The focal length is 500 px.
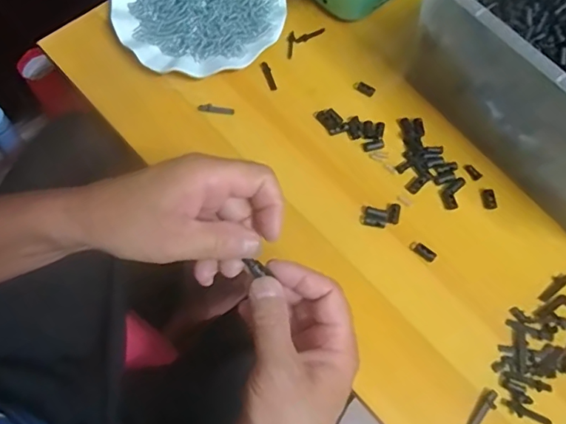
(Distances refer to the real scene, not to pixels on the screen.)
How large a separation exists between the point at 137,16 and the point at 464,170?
37.1 centimetres

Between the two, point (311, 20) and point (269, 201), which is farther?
point (311, 20)

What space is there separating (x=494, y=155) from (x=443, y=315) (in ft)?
0.539

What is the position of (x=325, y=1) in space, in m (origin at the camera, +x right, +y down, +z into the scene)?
(0.045, -0.230, 0.547)

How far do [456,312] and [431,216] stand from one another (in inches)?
3.50

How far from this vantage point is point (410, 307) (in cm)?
45.2

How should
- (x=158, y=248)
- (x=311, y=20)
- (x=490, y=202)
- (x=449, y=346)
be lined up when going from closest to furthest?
(x=158, y=248) < (x=449, y=346) < (x=490, y=202) < (x=311, y=20)

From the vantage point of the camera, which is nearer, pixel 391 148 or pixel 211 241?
pixel 211 241

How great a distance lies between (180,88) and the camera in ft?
1.648

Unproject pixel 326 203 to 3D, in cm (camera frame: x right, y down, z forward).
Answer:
(4.0, -0.8, 48.2)

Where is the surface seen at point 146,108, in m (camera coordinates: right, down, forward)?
(-0.139, -0.105, 0.497)

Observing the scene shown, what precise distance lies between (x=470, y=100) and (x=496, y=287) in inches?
6.72

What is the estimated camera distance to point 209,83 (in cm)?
50.4

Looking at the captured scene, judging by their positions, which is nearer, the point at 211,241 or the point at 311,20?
the point at 211,241

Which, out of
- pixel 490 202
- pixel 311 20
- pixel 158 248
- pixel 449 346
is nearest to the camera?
pixel 158 248

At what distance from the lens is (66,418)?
44.9 cm

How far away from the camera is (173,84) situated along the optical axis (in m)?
0.503

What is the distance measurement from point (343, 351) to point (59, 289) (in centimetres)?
30.6

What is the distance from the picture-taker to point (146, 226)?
0.304 metres

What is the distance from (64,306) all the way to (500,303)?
0.404 m

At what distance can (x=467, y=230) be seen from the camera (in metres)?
0.481

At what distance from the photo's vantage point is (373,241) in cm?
47.1

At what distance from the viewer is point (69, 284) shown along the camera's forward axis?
489mm
